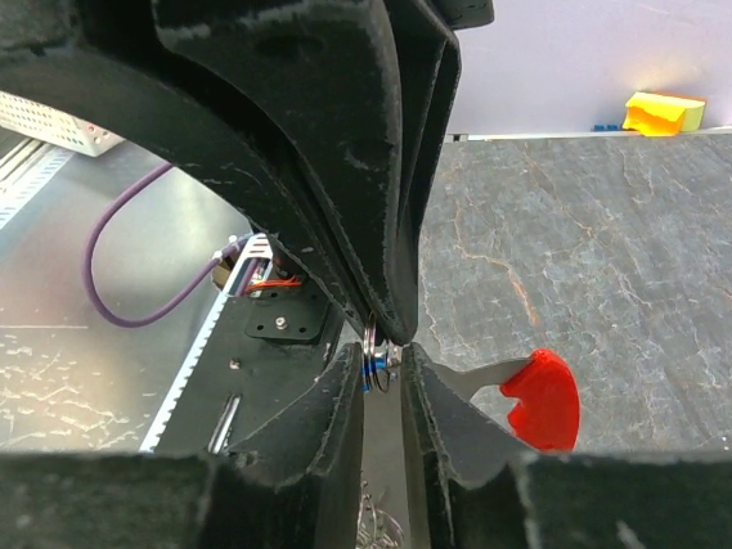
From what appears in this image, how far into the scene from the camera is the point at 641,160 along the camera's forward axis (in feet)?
1.973

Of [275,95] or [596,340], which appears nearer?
[275,95]

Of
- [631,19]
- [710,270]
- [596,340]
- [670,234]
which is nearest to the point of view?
[596,340]

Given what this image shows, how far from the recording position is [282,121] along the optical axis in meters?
0.083

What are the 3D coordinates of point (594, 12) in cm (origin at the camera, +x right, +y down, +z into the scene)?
(26.2, -29.9, 62.9)

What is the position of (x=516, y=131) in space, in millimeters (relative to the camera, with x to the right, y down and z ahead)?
(206, -195, 756)

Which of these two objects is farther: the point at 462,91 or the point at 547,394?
the point at 462,91

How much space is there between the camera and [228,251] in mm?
589

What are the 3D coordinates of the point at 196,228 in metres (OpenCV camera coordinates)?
(-0.192, -0.052, 0.642)

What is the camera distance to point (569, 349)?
438 mm

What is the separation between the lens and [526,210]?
1.874 feet

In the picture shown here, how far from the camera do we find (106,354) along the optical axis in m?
0.517

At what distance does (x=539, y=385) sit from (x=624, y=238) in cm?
39.9

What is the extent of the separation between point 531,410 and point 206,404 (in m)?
0.334

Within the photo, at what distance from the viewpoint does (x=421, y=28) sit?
10.1 cm

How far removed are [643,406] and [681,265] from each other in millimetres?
159

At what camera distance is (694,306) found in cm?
44.8

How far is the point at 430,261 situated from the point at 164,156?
45.5 centimetres

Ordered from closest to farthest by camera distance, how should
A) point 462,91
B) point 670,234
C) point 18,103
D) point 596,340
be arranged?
1. point 596,340
2. point 670,234
3. point 462,91
4. point 18,103

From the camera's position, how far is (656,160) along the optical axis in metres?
0.597

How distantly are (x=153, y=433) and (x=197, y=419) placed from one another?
3.6 centimetres

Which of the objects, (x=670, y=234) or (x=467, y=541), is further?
(x=670, y=234)

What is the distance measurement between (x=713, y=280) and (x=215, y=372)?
1.424ft
